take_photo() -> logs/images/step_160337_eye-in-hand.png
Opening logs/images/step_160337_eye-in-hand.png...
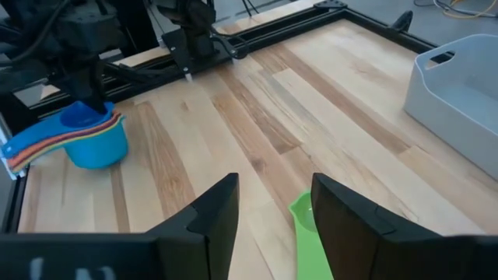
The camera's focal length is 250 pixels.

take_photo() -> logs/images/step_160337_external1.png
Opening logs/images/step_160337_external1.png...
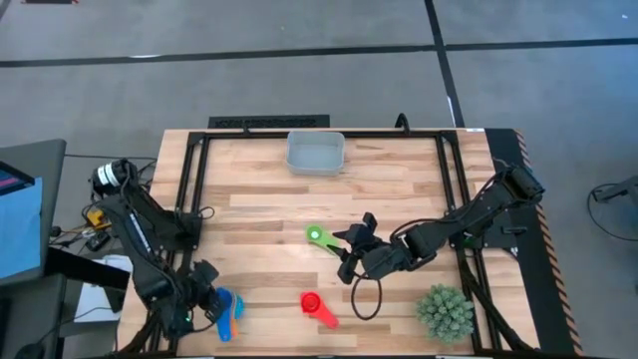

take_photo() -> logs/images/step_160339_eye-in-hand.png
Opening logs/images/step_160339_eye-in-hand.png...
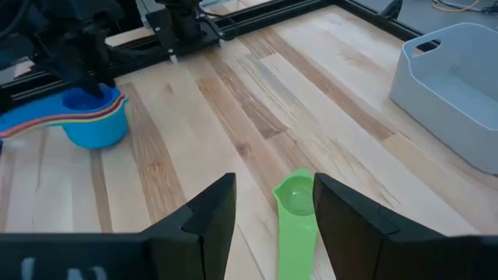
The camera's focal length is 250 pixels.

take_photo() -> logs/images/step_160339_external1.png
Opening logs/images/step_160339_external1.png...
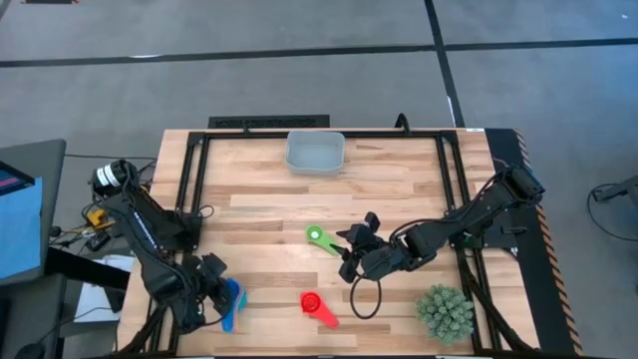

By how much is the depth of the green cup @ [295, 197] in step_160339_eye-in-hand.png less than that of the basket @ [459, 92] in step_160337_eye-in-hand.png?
11.6 centimeters

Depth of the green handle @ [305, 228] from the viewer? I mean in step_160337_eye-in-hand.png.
26.9 centimeters

